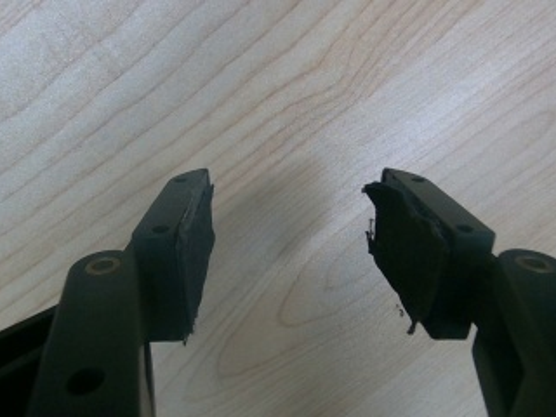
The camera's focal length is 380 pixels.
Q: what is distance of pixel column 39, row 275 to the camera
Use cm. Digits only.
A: 12.5
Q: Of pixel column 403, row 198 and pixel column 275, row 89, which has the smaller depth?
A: pixel column 403, row 198
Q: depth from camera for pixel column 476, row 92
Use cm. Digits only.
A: 13.5
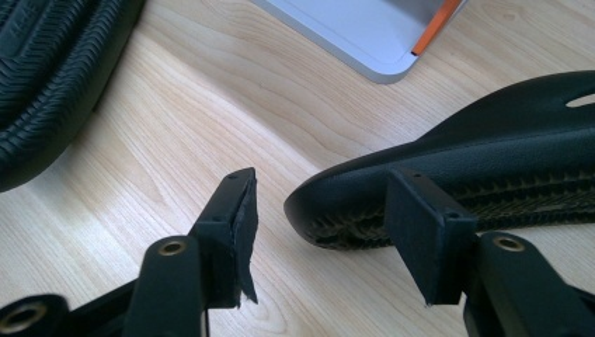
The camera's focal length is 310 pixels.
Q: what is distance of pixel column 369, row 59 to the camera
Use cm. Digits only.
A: 23.2
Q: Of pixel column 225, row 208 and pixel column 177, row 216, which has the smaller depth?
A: pixel column 225, row 208
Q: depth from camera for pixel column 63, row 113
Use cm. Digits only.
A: 19.7
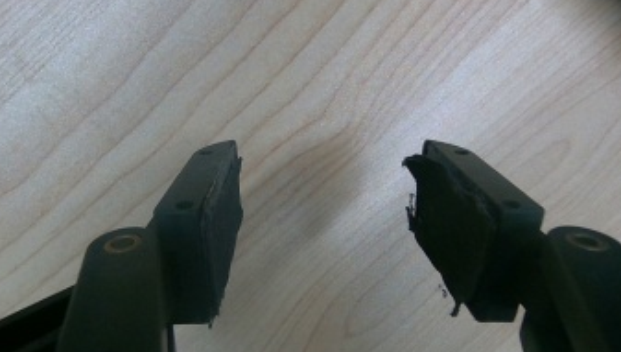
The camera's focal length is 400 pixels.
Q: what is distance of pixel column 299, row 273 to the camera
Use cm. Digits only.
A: 13.7
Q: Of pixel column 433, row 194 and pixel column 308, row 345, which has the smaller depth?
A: pixel column 433, row 194
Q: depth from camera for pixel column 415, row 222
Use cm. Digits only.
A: 12.0
